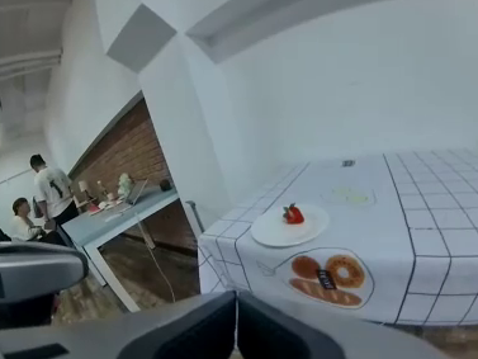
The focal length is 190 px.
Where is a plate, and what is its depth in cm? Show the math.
Position in the image: (269, 231)
Edge pixels: (251, 228), (327, 223)
Size in the image = √((327 - 251)² + (228 - 223)²) = 76 px
Actual size ≈ 14.9 cm
Depth = focal length × actual size / size in the image = 190 × 14.9 / 76 = 37.2 cm
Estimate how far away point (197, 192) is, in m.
0.905
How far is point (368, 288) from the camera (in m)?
0.245
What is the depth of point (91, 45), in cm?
104.0
